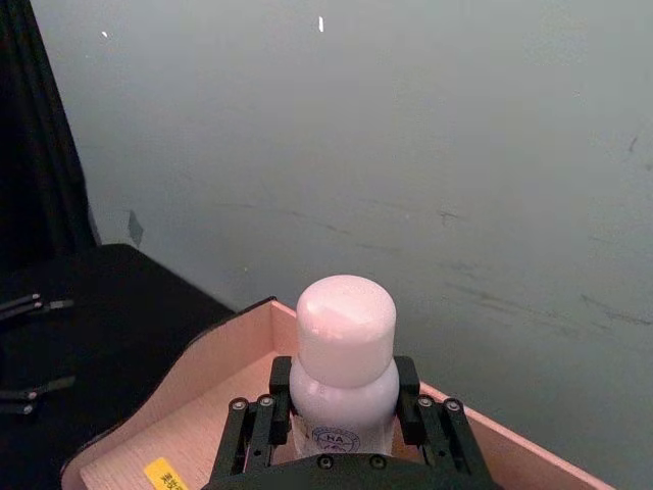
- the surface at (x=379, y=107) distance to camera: 32.8 cm.
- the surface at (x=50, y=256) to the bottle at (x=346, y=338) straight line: 96.4 cm.
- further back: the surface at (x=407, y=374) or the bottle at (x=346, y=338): The surface at (x=407, y=374).
